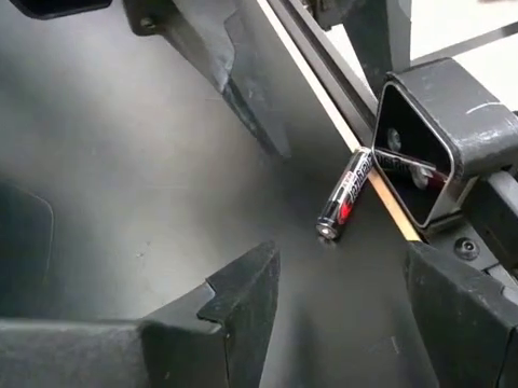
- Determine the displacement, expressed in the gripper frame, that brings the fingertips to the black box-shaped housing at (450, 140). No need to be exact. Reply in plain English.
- 3 cm to the right, 4 cm up and 0 cm back in the hand's frame.
